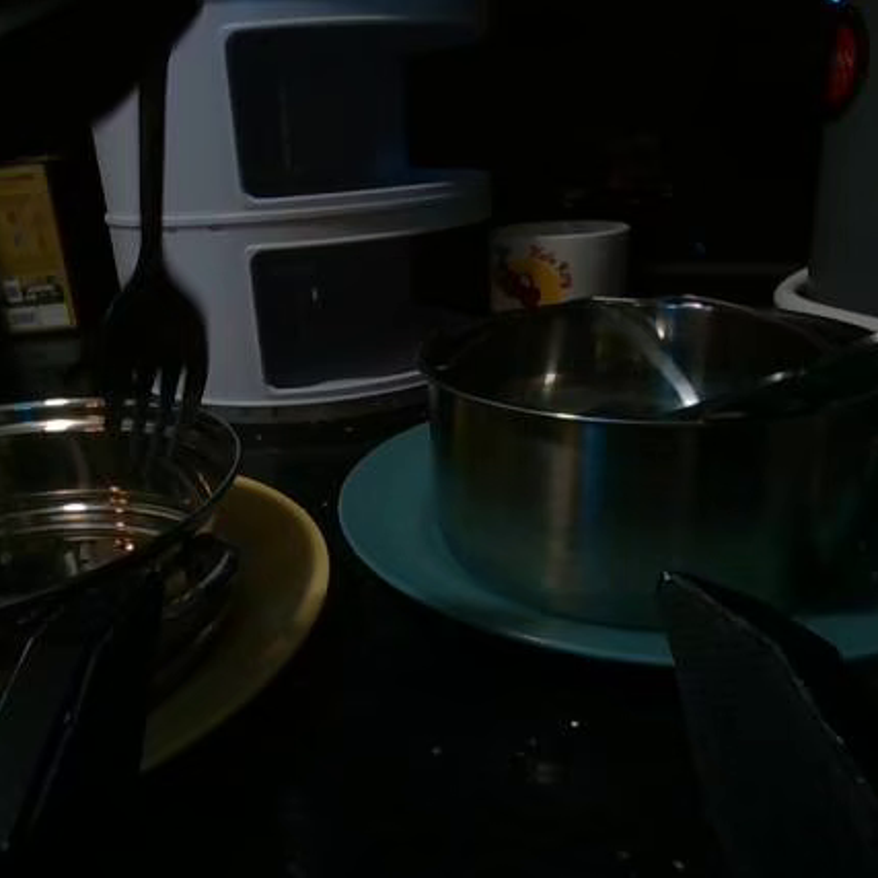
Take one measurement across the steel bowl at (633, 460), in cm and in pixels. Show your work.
Physical span ≈ 13.1 cm
Edges: (434, 479), (874, 439)
Span in the image = √((874 - 434)² + (479 - 439)²) = 442 px
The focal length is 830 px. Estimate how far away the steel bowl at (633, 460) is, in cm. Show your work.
Distance from the camera = focal length · physical span / span in the image = 830 · 13.1 / 442 = 24.6 cm
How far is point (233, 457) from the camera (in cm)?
26.0
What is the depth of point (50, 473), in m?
0.30
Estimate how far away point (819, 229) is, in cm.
41.7
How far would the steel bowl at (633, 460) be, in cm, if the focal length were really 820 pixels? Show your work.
Distance from the camera = focal length · physical span / span in the image = 820 · 13.1 / 442 = 24.3 cm
